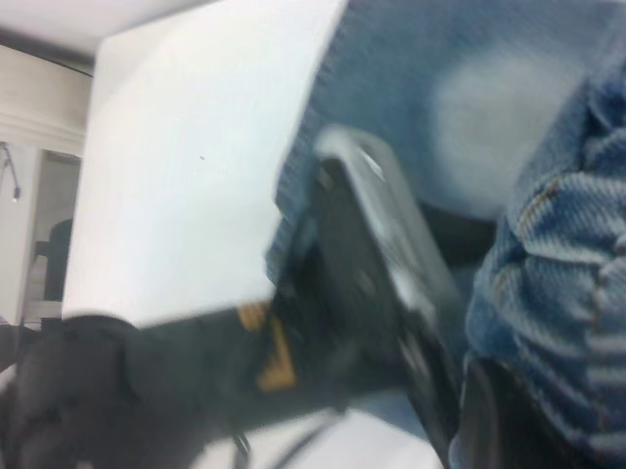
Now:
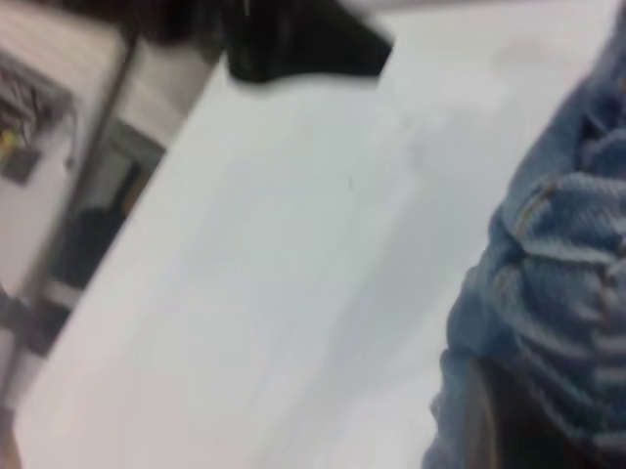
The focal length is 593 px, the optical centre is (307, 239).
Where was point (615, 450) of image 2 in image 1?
on the gripper
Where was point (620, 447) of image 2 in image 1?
on the gripper
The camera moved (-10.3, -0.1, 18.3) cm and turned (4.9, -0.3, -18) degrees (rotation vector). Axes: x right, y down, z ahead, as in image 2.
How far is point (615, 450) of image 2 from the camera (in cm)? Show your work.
Match in image 1: it moves with the camera, so can't triangulate
Estimated depth ≈ 9.2 cm
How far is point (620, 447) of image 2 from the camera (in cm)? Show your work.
Match in image 1: it moves with the camera, so can't triangulate
Estimated depth ≈ 9.2 cm
